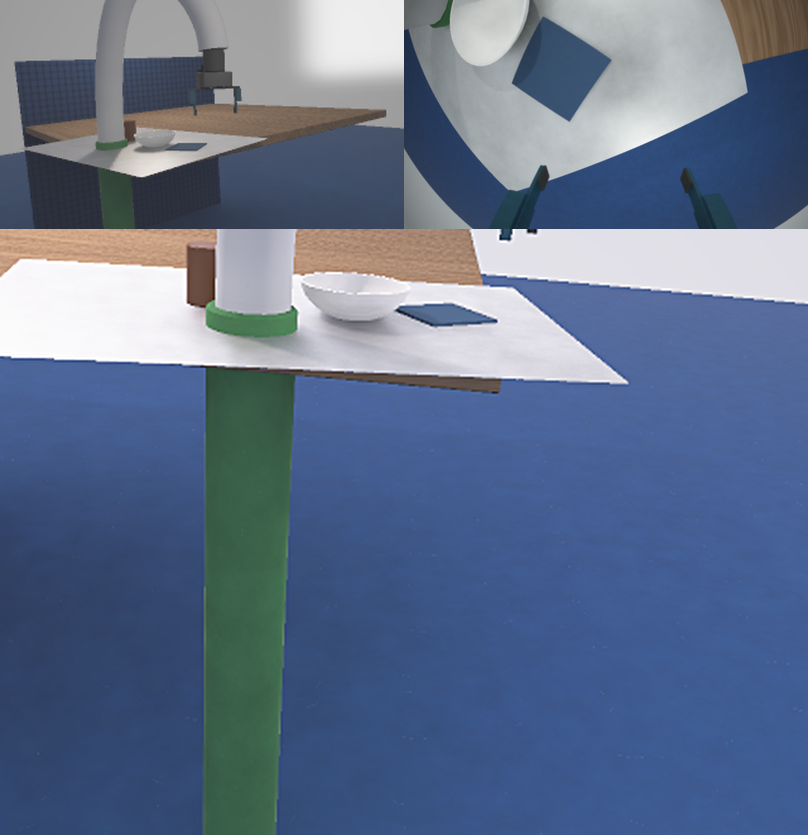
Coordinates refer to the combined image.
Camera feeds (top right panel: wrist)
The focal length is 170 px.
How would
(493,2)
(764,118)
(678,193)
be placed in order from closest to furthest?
(493,2)
(764,118)
(678,193)

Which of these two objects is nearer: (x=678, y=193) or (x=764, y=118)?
(x=764, y=118)

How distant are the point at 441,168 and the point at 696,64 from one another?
9.730ft

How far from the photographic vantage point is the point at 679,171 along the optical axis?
1117 millimetres

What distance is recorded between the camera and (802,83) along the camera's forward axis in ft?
2.230

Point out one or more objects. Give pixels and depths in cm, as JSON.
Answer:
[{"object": "tile", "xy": [558, 68], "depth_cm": 17.3}, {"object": "bowl", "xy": [487, 20], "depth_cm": 15.0}]

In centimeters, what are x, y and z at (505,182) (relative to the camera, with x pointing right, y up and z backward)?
(-20.3, -13.3, -28.2)

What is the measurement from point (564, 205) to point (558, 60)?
62.53 inches

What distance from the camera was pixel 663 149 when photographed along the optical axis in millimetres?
1035

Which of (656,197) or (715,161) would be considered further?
(656,197)

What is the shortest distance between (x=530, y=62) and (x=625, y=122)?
129mm

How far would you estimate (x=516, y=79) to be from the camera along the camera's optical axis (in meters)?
0.182

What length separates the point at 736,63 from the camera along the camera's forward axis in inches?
5.94

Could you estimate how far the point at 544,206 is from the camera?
1477 millimetres

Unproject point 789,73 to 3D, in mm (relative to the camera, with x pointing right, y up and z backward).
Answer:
(1293, 307, -682)

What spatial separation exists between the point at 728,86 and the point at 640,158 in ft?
3.209

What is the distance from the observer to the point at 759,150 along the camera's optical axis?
3.226ft

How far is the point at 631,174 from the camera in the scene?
1154 millimetres
